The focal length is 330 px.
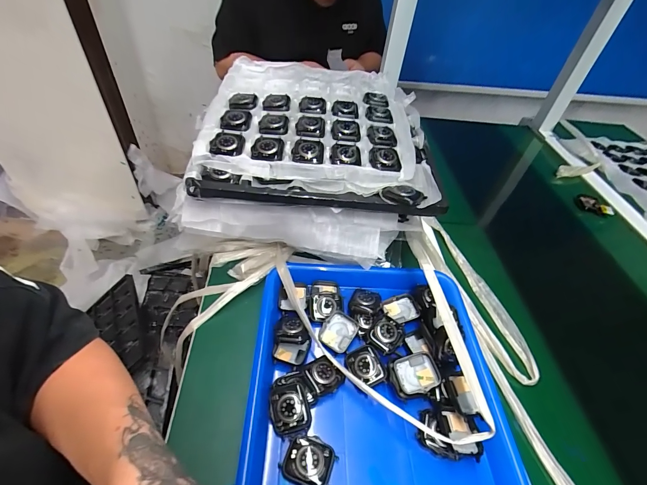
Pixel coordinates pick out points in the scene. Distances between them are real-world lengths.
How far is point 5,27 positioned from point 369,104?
117.0 centimetres

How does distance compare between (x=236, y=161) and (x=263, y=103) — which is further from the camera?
(x=263, y=103)

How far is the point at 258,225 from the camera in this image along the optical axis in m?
0.407

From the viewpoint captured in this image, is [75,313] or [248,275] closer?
[75,313]

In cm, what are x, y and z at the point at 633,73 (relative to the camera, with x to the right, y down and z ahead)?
(115.4, -63.2, 121.6)

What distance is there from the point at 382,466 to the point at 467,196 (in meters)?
0.913

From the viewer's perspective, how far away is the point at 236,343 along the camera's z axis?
0.400 m

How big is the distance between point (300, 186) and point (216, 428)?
28.7cm

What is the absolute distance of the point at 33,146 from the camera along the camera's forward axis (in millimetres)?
1139

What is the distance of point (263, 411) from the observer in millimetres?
323

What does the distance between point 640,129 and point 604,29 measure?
3.574 ft

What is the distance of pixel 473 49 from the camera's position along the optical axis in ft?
4.141

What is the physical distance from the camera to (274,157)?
385 millimetres

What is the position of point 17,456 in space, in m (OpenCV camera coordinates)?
(-0.223, 0.156, 0.237)

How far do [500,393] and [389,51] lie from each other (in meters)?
0.650

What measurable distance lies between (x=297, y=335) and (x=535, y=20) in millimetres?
1535

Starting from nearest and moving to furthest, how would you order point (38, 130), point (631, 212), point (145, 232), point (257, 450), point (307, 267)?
point (257, 450) < point (307, 267) < point (631, 212) < point (38, 130) < point (145, 232)

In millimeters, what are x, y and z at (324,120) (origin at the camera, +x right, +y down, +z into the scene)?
(1, -166, 445)

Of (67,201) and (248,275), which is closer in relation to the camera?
(248,275)

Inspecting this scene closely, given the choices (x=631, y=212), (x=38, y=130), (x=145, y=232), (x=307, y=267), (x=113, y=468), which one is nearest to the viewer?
(x=113, y=468)

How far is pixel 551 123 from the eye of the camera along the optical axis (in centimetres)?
80.5

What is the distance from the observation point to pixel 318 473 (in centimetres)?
28.9

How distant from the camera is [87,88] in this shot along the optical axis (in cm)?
108.5
